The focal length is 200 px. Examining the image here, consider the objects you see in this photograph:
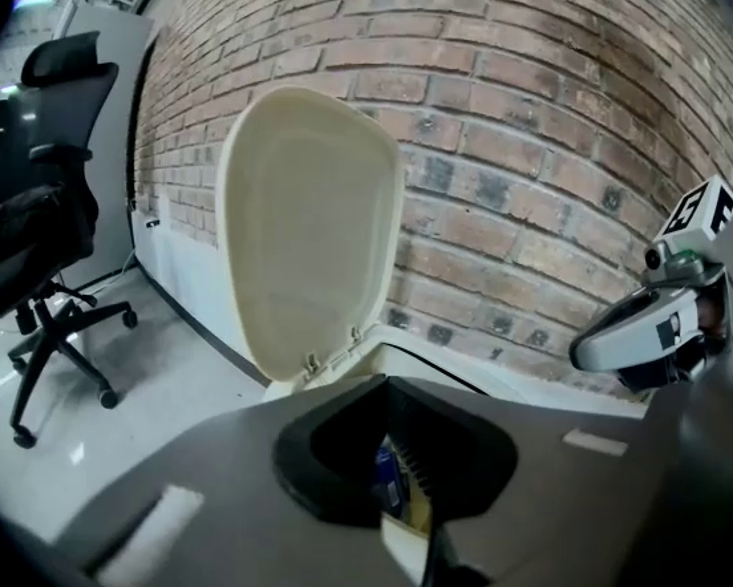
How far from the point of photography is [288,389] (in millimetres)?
171

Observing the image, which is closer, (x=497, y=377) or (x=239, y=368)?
(x=497, y=377)

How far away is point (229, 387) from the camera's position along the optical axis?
1.780 ft

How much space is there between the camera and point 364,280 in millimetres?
241

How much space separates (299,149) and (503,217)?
0.842ft

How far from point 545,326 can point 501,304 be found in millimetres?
90

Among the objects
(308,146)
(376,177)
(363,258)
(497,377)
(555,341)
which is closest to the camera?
(308,146)

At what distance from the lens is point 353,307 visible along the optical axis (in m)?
0.24

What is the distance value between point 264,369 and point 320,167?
0.540ft

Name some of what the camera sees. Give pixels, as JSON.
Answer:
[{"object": "black office chair", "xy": [33, 260]}]

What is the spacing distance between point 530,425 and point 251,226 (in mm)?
159

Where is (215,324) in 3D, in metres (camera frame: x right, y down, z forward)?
(-0.483, 0.105, 0.567)

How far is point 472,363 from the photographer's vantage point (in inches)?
13.00

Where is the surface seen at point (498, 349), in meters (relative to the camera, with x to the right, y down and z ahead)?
(0.229, 0.103, 0.304)

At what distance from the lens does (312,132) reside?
0.370 feet

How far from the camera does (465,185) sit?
8.92 inches

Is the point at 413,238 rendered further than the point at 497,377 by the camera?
No

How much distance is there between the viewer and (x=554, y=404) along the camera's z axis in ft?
0.96
